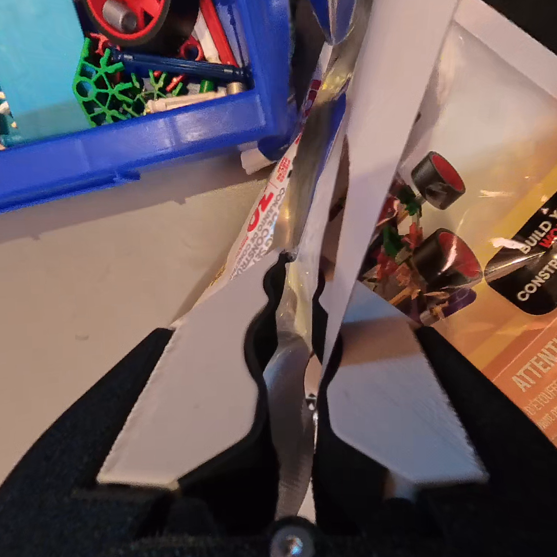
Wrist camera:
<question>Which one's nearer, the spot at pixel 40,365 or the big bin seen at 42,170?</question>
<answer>big bin seen at 42,170</answer>
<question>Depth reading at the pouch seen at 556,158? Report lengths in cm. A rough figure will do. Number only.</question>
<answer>16</answer>
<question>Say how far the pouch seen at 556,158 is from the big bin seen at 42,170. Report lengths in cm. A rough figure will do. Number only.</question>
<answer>20</answer>
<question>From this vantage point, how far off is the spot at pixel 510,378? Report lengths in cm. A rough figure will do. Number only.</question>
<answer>18</answer>
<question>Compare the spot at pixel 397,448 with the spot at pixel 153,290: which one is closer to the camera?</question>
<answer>spot at pixel 397,448</answer>
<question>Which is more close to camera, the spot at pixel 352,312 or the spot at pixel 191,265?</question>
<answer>spot at pixel 352,312</answer>
